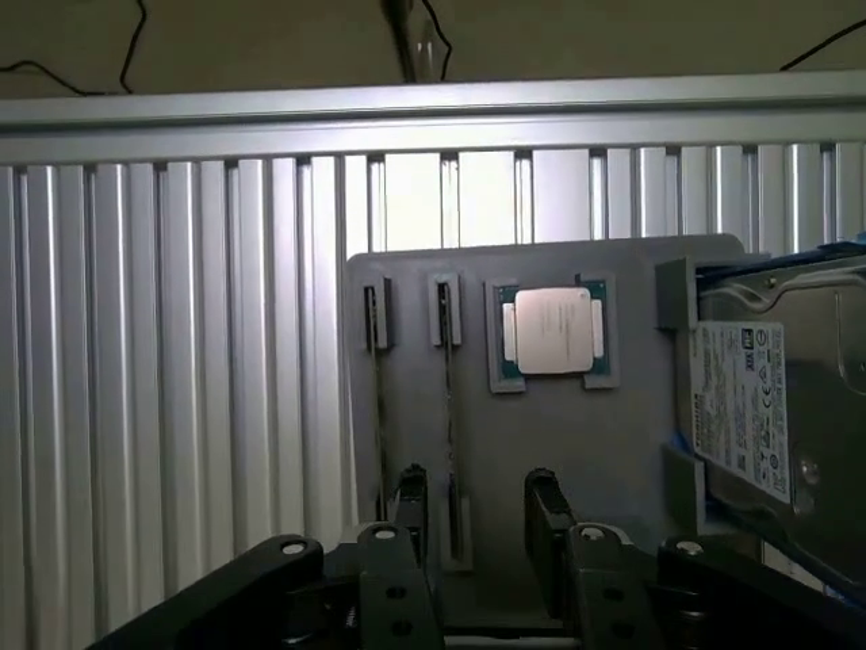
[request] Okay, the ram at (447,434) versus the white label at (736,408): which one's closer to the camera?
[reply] the white label
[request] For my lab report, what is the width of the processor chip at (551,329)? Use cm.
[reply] I'd estimate 3.9 centimetres.
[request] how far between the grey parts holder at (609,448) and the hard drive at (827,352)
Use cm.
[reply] Approximately 13.3 centimetres.
